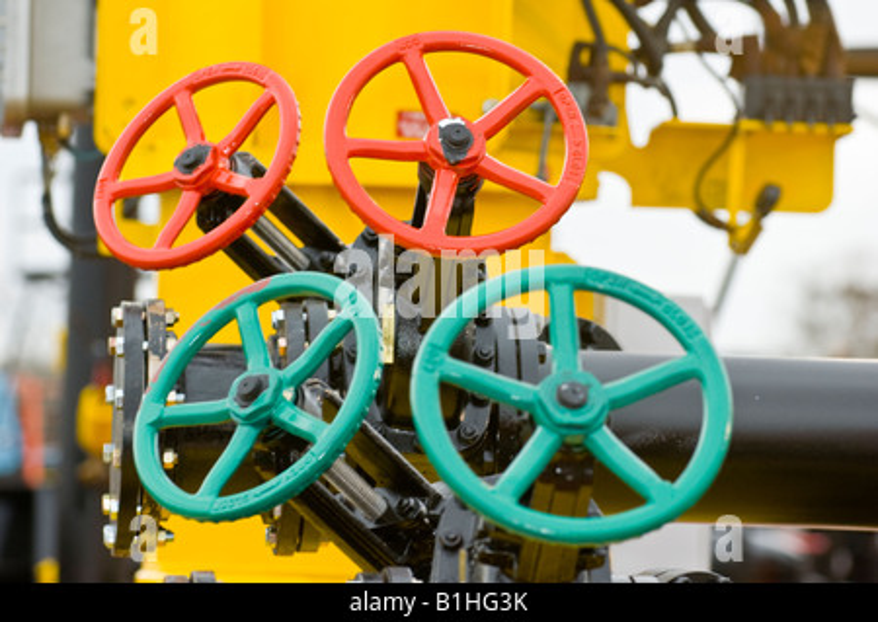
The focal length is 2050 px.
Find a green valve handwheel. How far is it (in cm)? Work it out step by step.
Location: (572, 406)
Edge pixels: (416, 371), (724, 445)
Size in pixels = sqrt((724 - 416)**2 + (445 - 371)**2) = 317 px
Real size ~ 35.1 cm
Distance from the camera = focal length * real size / size in pixels = 2050 * 35.1 / 317 = 227.0 cm
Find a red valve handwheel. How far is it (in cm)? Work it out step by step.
Location: (463, 143)
Edge pixels: (326, 123), (586, 160)
Size in pixels = sqrt((586 - 326)**2 + (160 - 123)**2) = 263 px
Real size ~ 32.8 cm
Distance from the camera = focal length * real size / size in pixels = 2050 * 32.8 / 263 = 255.7 cm
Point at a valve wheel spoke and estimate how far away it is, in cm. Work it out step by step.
Location: (562, 326)
Edge pixels: (560, 283), (566, 369)
Size in pixels = sqrt((566 - 560)**2 + (369 - 283)**2) = 86 px
Real size ~ 9.7 cm
Distance from the camera = focal length * real size / size in pixels = 2050 * 9.7 / 86 = 231.2 cm
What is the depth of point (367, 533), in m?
2.602
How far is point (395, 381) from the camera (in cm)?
257.3
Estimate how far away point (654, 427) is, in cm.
263.9
